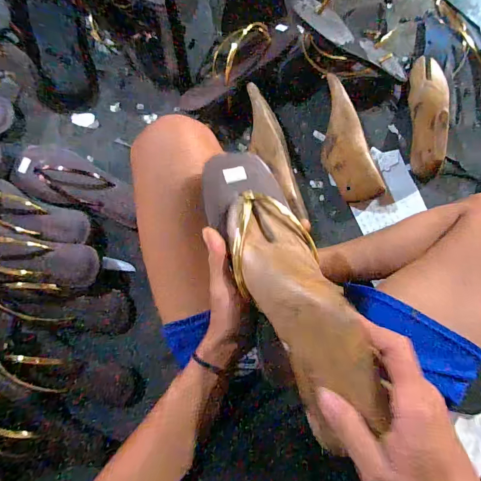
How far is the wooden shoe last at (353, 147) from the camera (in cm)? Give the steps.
Endpoints: (326, 75), (375, 199)
Actual size ~ 22.8 cm
Size in pixels = sqrt((375 - 326)**2 + (199 - 75)**2) = 133 px
Focal length ~ 350 px
Depth = focal length * actual size / size in pixels = 350 * 22.8 / 133 = 60.0 cm
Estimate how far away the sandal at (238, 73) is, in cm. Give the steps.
Endpoints: (180, 113), (295, 26)
Actual size ~ 24.8 cm
Size in pixels = sqrt((295 - 180)**2 + (113 - 26)**2) = 144 px
Depth = focal length * actual size / size in pixels = 350 * 24.8 / 144 = 60.3 cm
